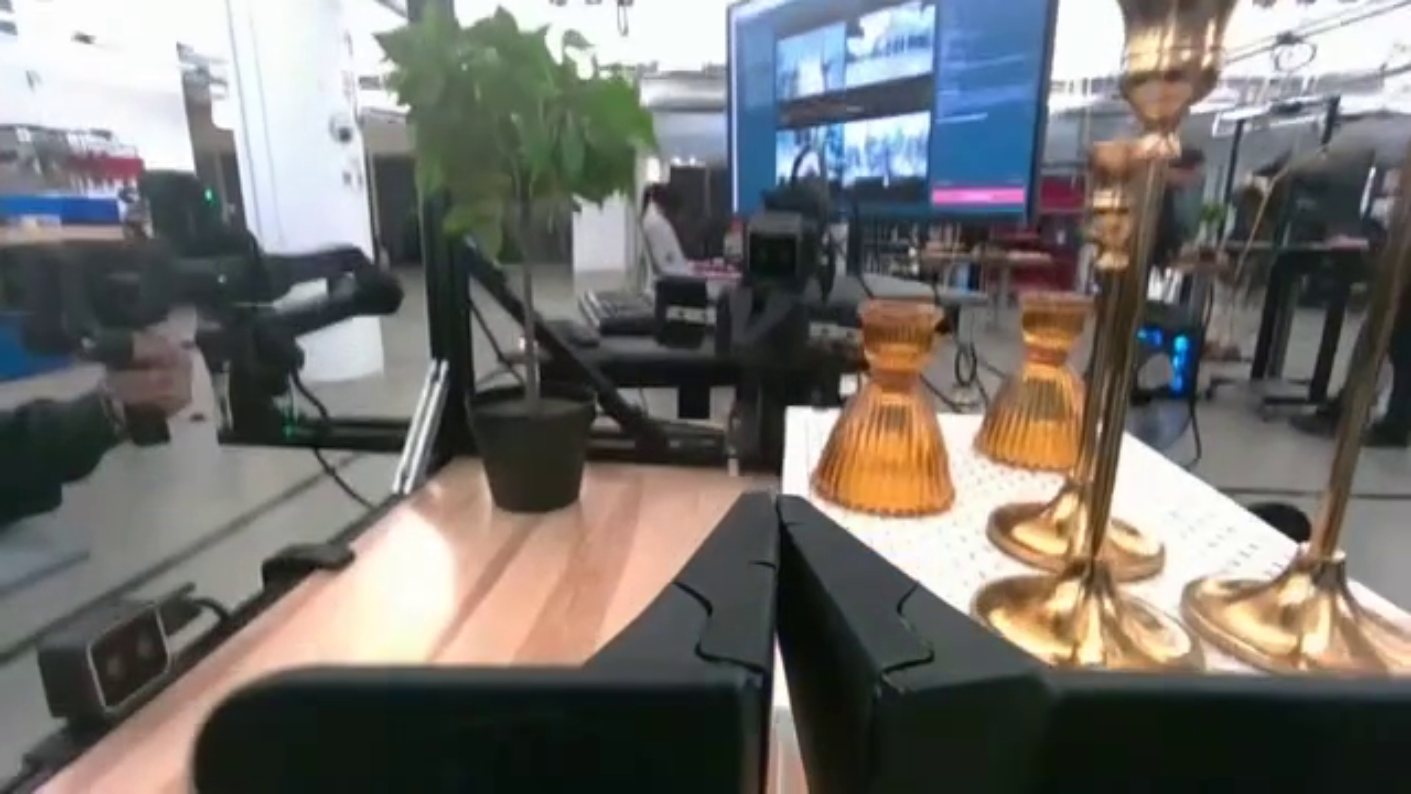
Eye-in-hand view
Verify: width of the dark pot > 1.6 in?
Yes
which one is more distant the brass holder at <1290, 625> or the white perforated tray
white perforated tray
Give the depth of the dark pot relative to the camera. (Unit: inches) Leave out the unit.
24.4
